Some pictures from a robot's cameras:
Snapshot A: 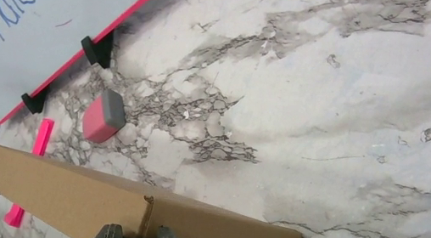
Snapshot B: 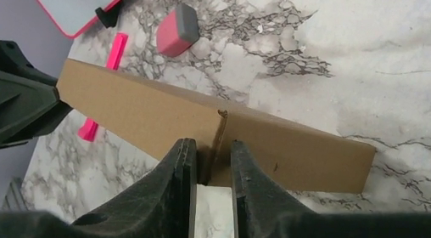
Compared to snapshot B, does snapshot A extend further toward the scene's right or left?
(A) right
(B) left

A

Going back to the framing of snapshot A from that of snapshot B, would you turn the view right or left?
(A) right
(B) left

A

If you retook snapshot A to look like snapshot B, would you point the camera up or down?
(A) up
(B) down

B

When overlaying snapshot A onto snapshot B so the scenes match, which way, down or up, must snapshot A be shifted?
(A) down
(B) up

B

